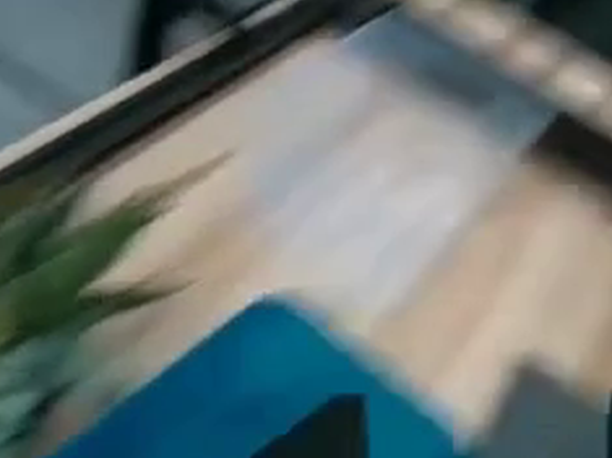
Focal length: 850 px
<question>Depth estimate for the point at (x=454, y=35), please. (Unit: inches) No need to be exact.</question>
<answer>31 in.</answer>
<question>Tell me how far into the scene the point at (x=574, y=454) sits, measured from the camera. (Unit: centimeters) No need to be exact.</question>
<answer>48 cm.</answer>
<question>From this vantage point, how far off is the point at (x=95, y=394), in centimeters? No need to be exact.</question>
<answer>38 cm.</answer>
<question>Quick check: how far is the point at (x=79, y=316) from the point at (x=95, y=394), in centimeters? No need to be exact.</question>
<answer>4 cm.</answer>
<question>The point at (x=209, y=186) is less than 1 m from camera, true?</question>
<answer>Yes.</answer>
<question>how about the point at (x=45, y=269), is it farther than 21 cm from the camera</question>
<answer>Yes.</answer>
